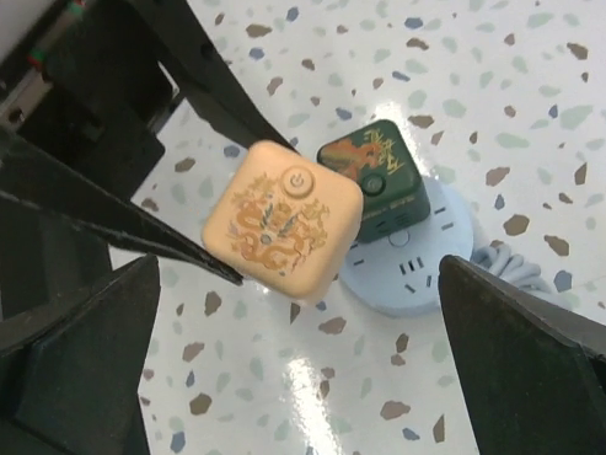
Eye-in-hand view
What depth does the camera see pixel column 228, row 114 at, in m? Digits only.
0.222
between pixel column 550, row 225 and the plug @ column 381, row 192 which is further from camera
pixel column 550, row 225
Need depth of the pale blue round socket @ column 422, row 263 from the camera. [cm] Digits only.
32.8
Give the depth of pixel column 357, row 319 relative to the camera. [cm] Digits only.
36.6
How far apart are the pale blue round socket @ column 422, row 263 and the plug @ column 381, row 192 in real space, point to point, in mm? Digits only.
68
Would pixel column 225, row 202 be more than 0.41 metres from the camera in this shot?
no
